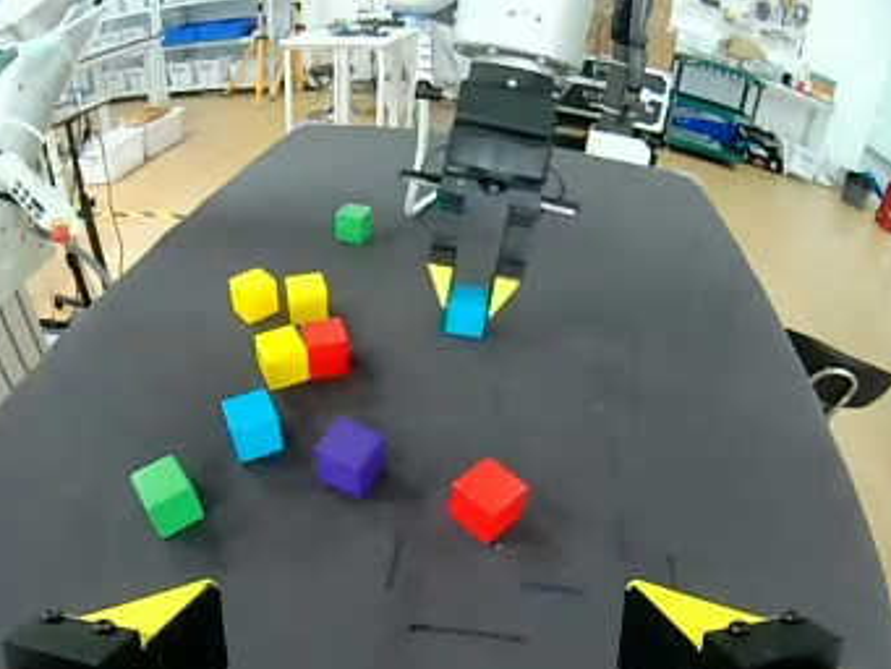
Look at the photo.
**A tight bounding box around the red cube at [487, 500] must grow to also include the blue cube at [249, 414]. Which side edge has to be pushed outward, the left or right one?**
left

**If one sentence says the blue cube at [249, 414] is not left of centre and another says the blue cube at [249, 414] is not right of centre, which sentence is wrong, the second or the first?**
the first

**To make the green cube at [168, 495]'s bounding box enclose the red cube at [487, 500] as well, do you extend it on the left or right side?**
right

